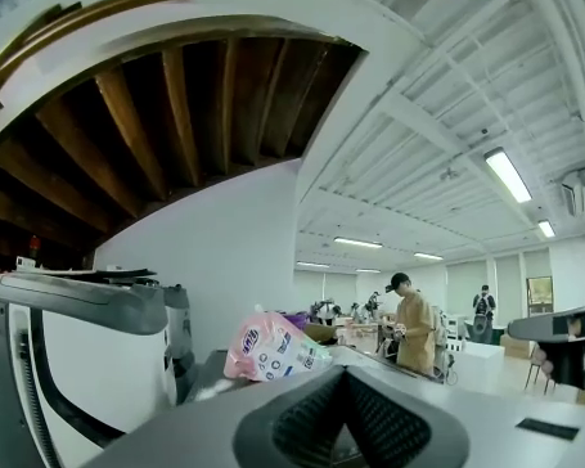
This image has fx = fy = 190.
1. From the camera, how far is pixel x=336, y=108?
approximately 1.28 meters
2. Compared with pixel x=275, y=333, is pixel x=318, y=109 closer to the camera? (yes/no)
no
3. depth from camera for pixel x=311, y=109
approximately 1.52 meters
